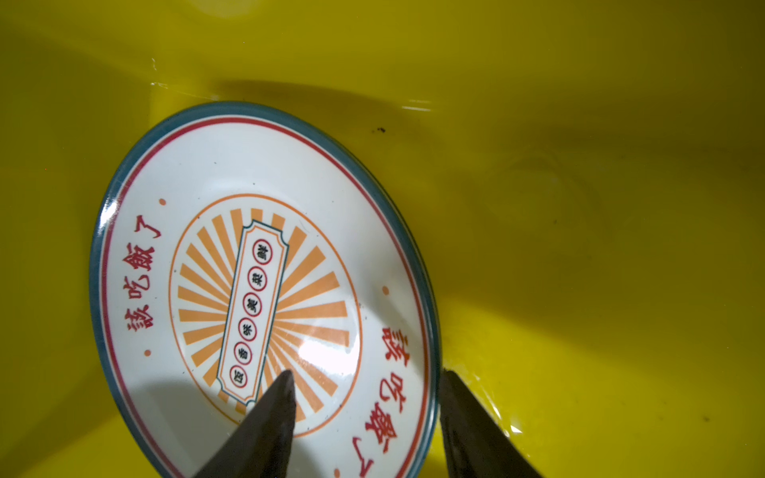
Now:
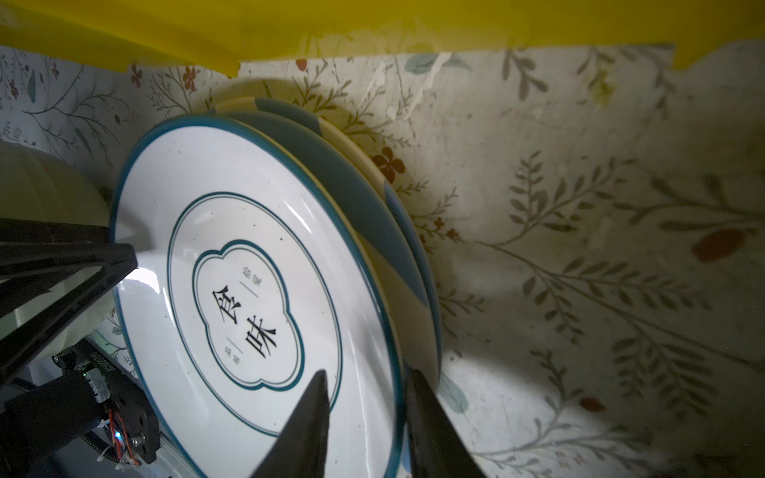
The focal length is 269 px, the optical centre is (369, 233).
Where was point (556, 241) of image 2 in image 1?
out of view
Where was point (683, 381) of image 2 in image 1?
out of view
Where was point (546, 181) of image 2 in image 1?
out of view
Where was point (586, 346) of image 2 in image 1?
out of view
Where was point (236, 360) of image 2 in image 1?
out of view
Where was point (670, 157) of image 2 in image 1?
out of view
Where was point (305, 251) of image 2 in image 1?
out of view
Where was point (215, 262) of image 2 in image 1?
out of view
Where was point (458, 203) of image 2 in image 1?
out of view
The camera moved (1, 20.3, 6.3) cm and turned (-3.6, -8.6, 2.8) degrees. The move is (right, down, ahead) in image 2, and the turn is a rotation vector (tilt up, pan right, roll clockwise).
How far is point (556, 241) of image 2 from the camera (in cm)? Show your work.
Match in image 1: out of view, so can't triangulate
Estimated depth: about 9.1 cm
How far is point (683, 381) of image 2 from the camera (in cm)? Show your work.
Match in image 1: out of view, so can't triangulate
Estimated depth: about 8.3 cm
